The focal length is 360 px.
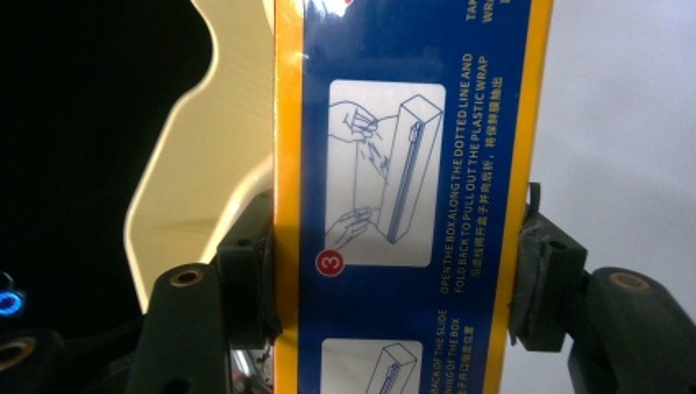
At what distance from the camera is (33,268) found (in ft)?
2.84

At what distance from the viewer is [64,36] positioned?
30.32 inches

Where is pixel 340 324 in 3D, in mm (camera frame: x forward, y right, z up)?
(82, -2, -29)

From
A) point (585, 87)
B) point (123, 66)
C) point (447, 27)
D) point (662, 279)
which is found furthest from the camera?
point (123, 66)

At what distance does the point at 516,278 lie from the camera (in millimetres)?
80

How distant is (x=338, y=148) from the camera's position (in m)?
0.07

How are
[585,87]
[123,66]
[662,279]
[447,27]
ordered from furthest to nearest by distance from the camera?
[123,66] → [585,87] → [662,279] → [447,27]

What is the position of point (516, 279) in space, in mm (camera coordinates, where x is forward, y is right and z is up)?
(80, 38, -19)

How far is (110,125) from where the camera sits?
2.735ft

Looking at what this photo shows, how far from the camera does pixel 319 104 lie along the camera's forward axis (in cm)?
7.4

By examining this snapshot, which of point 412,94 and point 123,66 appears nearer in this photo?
point 412,94

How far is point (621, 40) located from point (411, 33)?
24.6cm

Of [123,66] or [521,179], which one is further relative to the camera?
[123,66]

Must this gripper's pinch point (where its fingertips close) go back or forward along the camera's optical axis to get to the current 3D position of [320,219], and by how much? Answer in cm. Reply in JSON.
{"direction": "back", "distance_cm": 3.5}

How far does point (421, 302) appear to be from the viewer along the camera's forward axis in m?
0.08

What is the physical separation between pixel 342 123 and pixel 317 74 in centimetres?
1.1

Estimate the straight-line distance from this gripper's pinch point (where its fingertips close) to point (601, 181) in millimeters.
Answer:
193

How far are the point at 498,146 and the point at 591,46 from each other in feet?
0.79

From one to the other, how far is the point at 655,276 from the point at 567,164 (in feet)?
0.27

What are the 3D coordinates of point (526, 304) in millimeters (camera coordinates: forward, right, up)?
(76, 38, -23)

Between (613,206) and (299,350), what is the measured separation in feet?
0.74

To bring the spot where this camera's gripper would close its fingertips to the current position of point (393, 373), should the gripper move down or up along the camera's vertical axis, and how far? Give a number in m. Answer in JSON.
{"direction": "down", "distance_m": 0.035}

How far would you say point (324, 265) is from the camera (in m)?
0.08

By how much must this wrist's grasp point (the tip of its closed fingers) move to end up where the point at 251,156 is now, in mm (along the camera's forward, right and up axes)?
(277, -113, 50)

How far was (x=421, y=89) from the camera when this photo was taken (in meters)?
0.07

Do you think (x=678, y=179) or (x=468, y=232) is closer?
(x=468, y=232)

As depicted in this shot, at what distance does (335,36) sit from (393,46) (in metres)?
0.01
